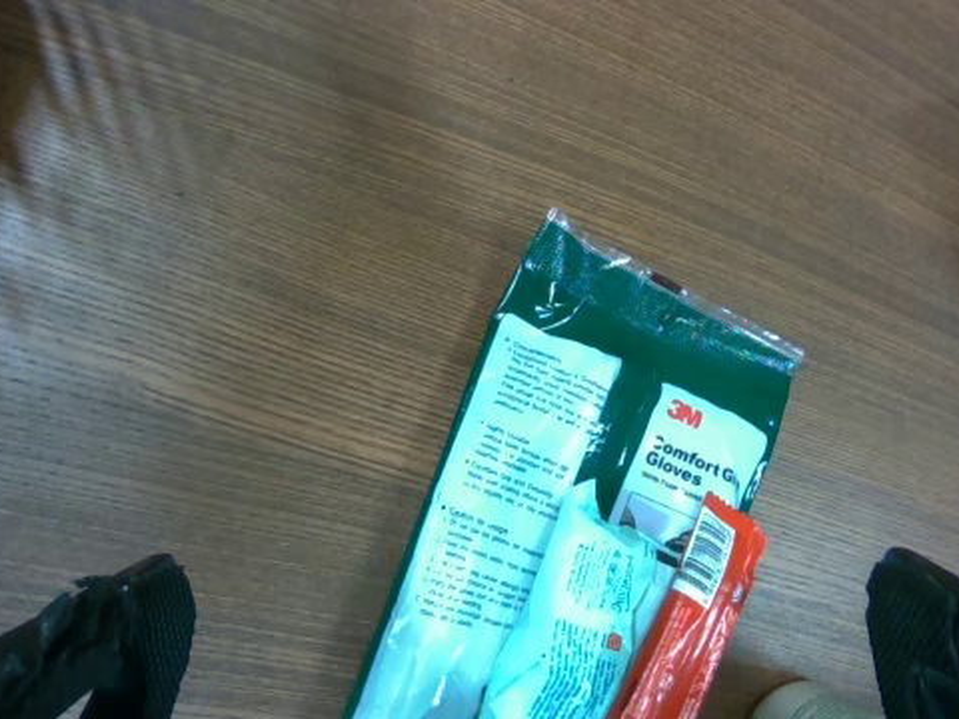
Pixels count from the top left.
Depth aside, aligning with the red tube pack needs a move of 51 mm right and 110 mm down.
Depth-wise, along the approach, the red tube pack lies in front of the fingers by 81 mm.
